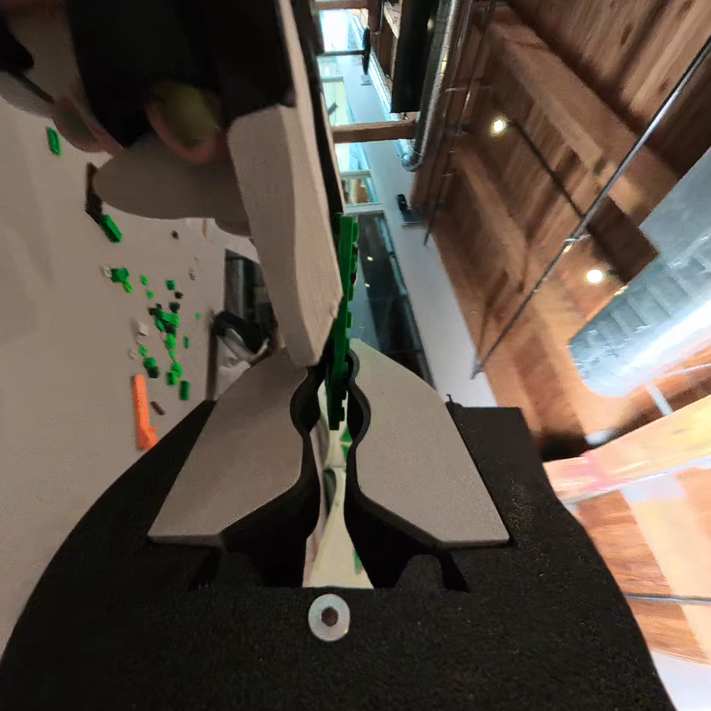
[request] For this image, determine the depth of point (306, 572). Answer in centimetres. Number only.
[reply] 52.1
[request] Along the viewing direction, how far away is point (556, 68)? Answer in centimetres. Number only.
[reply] 333.6
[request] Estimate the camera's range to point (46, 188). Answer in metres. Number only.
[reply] 0.244
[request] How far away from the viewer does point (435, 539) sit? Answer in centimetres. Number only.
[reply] 6.3
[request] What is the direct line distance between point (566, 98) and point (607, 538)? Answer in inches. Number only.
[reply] 149.3
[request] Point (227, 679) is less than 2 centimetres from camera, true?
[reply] No
